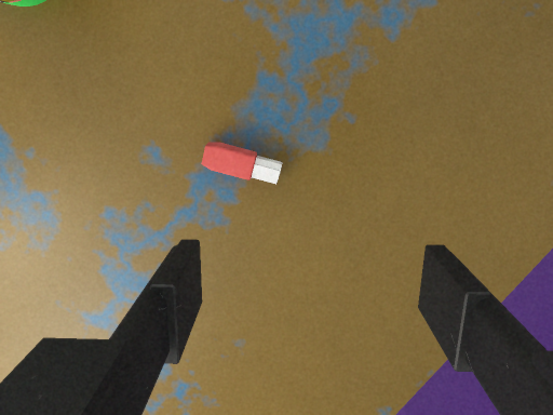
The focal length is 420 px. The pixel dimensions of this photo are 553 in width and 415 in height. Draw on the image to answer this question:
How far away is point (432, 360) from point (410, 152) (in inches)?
5.68

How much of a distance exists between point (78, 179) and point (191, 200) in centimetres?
6.8

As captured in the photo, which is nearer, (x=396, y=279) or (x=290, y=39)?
(x=290, y=39)

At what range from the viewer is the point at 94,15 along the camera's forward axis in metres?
0.221

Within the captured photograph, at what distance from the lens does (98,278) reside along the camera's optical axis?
0.889 ft

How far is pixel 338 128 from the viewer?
0.237 m

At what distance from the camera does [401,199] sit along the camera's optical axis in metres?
0.249

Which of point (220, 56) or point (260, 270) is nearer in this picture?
point (220, 56)

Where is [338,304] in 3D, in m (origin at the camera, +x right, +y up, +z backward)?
(0.040, -0.062, -0.273)

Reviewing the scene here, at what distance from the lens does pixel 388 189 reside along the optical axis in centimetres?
24.7

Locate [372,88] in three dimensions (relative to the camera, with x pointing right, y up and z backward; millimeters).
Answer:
(52, 65, -229)

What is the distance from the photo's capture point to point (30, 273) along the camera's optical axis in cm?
27.1

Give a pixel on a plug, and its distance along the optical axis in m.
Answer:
(240, 162), 0.231 m

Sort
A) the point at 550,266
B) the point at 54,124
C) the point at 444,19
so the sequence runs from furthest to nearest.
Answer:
1. the point at 550,266
2. the point at 54,124
3. the point at 444,19

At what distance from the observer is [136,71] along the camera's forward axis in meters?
0.230

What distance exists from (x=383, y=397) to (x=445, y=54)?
0.226 meters

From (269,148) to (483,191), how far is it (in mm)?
127

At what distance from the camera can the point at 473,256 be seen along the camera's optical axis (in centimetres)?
26.0
